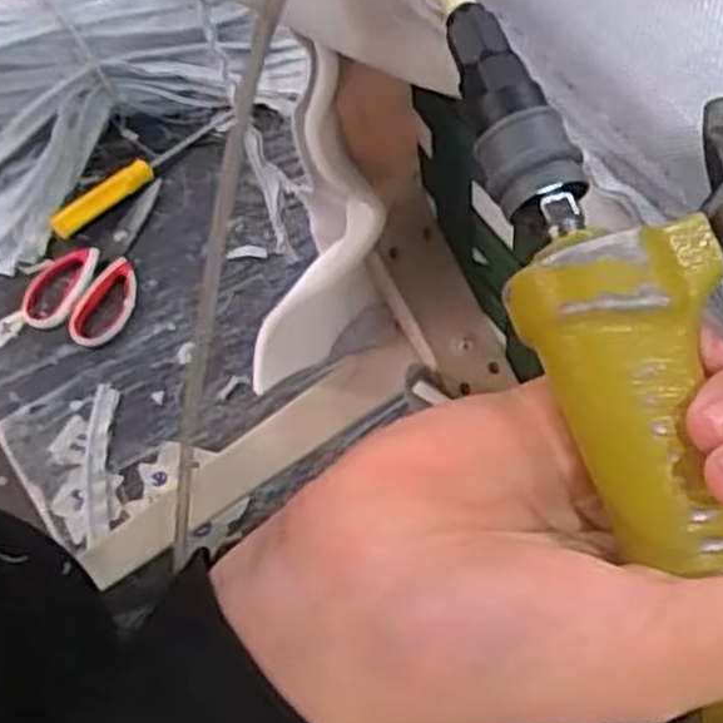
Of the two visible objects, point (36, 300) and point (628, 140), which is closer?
point (628, 140)

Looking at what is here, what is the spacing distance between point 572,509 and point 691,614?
0.05m

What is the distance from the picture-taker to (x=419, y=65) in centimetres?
40.7

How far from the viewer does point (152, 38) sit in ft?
3.40

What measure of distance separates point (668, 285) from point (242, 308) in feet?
2.47

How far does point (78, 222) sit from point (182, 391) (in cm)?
23.4

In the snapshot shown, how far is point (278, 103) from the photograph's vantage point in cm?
109.2

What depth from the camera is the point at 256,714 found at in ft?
0.74

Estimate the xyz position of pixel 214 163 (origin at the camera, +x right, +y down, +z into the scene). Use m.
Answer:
(-0.160, -0.217, 1.068)

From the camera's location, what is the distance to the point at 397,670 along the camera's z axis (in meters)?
0.21

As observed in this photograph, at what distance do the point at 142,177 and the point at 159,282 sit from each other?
0.13 meters

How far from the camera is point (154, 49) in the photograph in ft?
3.41

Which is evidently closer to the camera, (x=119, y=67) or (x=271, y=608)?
(x=271, y=608)

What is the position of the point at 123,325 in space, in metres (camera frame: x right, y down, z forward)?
(-0.234, -0.036, 0.962)

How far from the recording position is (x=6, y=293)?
38.75 inches

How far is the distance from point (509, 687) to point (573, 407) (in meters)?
0.08

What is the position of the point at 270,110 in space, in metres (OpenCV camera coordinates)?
(-0.100, -0.275, 1.065)

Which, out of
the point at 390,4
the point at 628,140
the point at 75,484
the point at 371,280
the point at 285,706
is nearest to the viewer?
the point at 285,706

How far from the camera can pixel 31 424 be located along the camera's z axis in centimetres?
90.9

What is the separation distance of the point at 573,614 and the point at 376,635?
0.142 ft

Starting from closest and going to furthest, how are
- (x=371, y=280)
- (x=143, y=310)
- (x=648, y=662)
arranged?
(x=648, y=662), (x=371, y=280), (x=143, y=310)

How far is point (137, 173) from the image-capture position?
103.1cm
